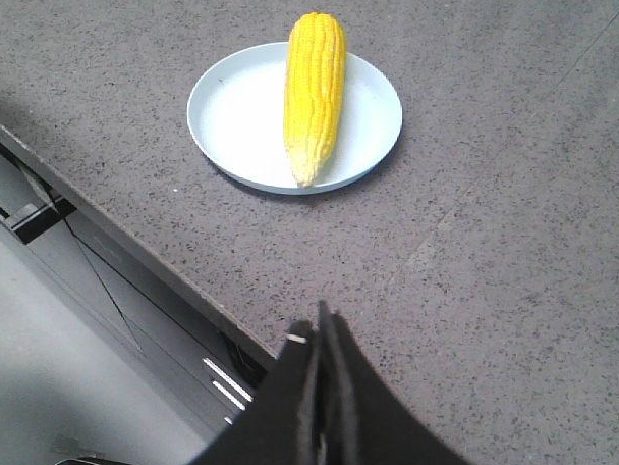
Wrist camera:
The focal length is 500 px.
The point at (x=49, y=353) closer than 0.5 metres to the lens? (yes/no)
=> no
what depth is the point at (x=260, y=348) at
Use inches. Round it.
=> Around 13 inches.
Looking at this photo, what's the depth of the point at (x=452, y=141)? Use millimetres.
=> 439 millimetres or so.
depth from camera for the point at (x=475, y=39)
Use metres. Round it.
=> About 0.53 metres.
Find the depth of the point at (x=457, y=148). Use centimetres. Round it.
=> Maybe 43 centimetres.
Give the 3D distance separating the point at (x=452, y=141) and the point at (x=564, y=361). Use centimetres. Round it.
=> 20 centimetres or so.
